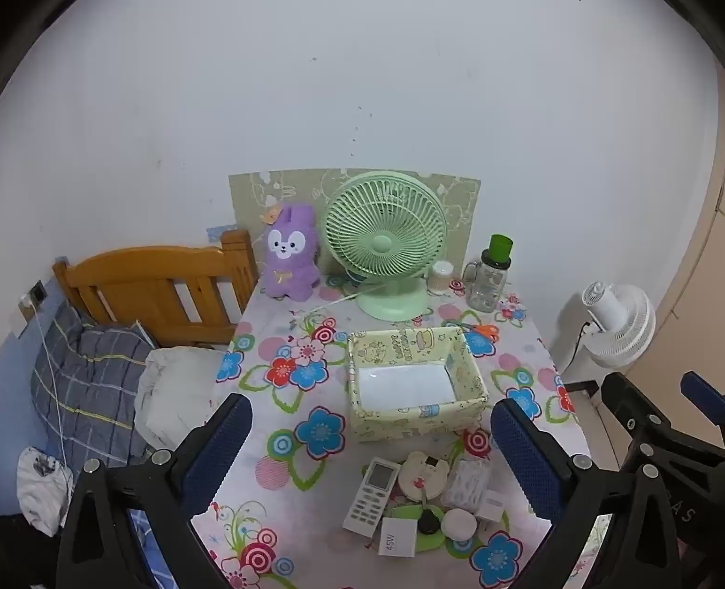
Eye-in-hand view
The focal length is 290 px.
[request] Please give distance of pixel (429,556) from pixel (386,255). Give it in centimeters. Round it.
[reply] It's about 48 centimeters.
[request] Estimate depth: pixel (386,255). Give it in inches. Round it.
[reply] 19 inches or so.
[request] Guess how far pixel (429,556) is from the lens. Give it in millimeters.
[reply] Estimated at 262 millimeters.
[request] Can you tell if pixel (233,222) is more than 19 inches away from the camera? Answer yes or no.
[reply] yes
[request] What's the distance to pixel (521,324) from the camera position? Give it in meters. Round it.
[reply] Close to 0.63 meters.
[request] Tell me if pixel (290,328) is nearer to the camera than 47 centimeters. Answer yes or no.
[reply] no
